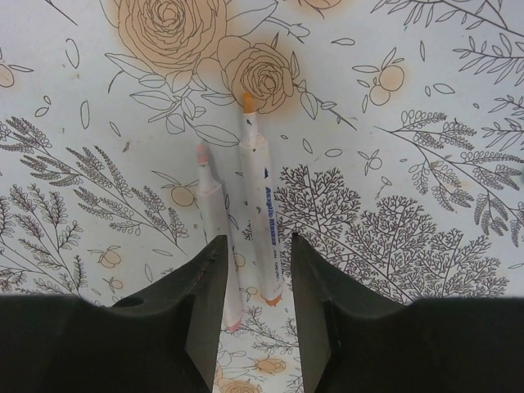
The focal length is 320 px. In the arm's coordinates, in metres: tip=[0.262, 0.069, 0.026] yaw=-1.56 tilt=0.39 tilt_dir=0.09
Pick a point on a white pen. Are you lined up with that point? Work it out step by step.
White pen: at (255, 157)
Where the gripper would land: (260, 227)
Error right in the image ~ -0.002 m
Error up in the image ~ 0.038 m
Image right, in the arm's axes = (cos(yaw), sin(yaw)) = (cos(-1.56), sin(-1.56)) = (0.011, -1.000)
Image up, in the arm's axes = (-sin(yaw), cos(yaw)) = (1.000, 0.011)
Move = error right * image right + error up * image up = -0.002 * (0.011, -1.000) + 0.038 * (1.000, 0.011) = (0.038, 0.002) m
New position = tip + move = (0.262, 0.069) + (0.038, 0.002) = (0.300, 0.071) m
Length of the move = sqrt(0.038**2 + 0.002**2) = 0.038 m
Lined up (within 0.02 m)? 0.038 >= 0.02, so no
